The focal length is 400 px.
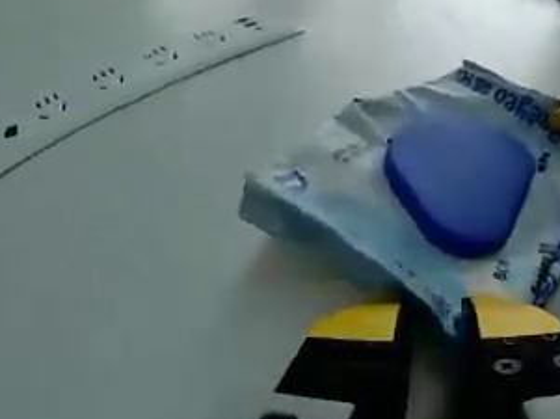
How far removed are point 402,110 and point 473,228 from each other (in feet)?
0.25

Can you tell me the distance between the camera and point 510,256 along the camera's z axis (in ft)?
0.48

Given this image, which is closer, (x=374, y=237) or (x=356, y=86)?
(x=374, y=237)

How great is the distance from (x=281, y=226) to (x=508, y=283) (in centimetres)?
9.1

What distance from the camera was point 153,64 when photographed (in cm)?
24.3

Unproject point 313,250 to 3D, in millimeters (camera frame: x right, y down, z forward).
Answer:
(12, 15, 145)

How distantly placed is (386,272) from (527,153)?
124mm

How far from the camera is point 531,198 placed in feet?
0.56

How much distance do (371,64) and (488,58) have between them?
13.9 cm

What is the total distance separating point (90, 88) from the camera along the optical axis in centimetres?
21.8

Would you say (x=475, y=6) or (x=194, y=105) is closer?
(x=194, y=105)

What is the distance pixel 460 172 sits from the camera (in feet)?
0.55

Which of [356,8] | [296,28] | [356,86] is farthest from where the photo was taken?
[356,8]

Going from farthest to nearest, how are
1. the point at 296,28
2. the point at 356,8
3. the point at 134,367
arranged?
the point at 356,8 → the point at 296,28 → the point at 134,367

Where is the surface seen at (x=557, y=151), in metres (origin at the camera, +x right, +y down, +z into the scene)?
(0.167, -0.031, 0.195)

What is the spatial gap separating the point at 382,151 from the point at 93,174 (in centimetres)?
13.9

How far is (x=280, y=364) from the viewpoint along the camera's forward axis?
0.13 metres

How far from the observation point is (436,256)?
141mm

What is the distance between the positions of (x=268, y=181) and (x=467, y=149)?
0.11 meters

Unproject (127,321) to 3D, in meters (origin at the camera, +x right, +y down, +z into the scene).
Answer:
(-0.058, 0.041, 0.134)

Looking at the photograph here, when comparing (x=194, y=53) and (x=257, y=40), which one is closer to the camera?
(x=194, y=53)

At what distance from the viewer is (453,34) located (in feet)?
1.13

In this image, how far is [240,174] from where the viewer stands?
18.7cm
